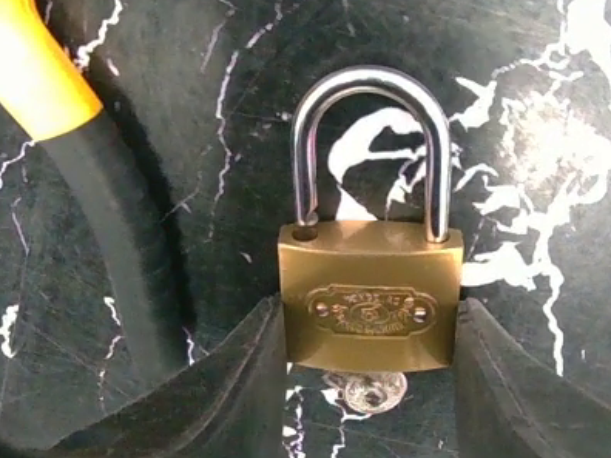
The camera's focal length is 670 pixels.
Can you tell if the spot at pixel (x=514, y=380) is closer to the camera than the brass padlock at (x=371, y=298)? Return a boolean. True
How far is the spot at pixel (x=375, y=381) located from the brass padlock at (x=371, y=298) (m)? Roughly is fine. Best guess: 0.03 m.
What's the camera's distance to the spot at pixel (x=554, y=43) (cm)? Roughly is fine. 12 cm from the camera.
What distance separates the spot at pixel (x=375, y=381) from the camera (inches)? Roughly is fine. Approximately 6 in.
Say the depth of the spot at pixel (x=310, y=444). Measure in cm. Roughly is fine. The spot at pixel (x=310, y=444) sits about 17 cm away.
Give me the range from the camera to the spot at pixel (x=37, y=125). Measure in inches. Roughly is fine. I'd estimate 5 in.
